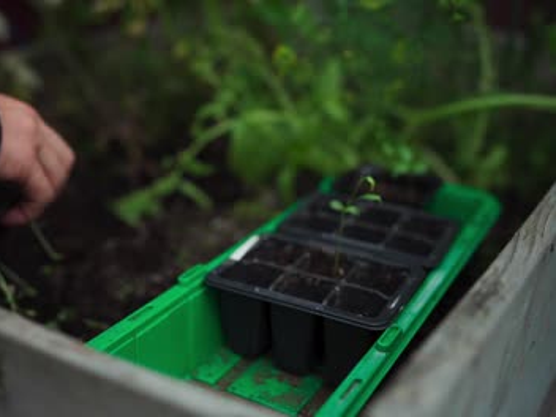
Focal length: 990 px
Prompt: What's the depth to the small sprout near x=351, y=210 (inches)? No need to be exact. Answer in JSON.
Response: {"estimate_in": 29}

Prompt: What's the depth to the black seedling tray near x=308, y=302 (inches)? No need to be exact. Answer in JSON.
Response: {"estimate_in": 28}

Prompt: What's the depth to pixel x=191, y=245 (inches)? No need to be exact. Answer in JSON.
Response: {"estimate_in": 40}

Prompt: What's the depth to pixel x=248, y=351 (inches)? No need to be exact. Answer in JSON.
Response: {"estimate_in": 30}

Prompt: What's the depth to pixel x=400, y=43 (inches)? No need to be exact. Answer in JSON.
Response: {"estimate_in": 34}

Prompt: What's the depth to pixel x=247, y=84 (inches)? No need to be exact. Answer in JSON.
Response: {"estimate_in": 41}

